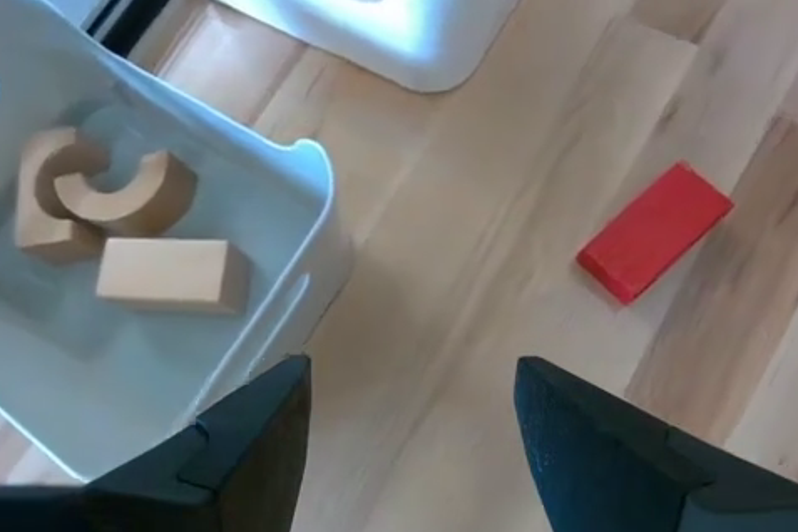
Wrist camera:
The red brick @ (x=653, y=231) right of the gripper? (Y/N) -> Y
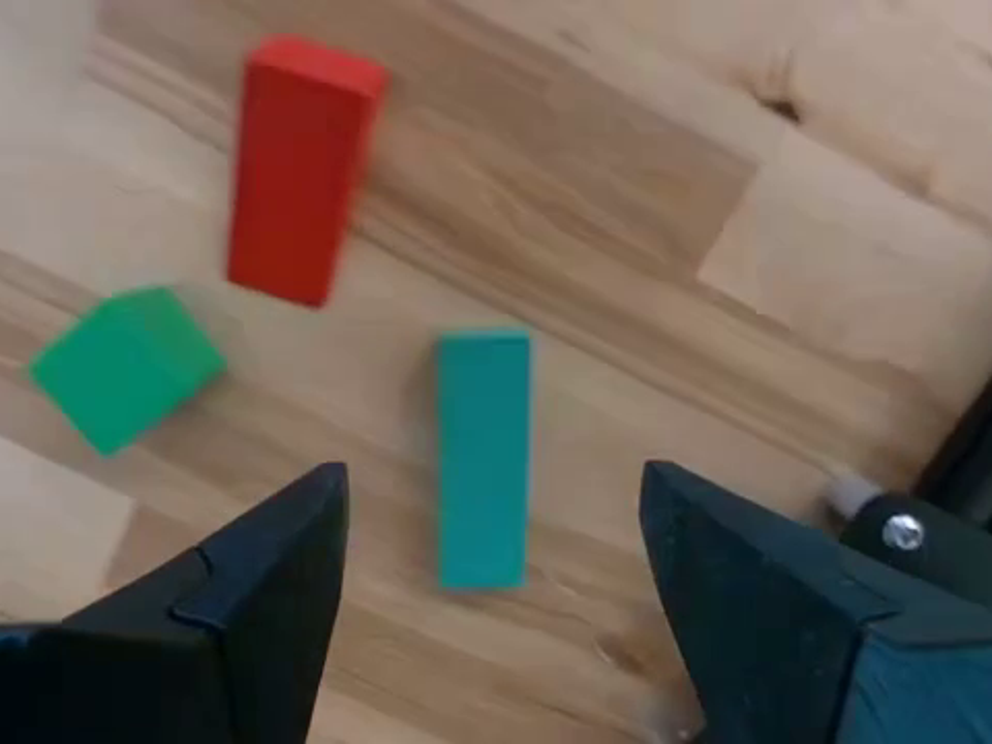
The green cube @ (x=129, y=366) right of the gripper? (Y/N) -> N
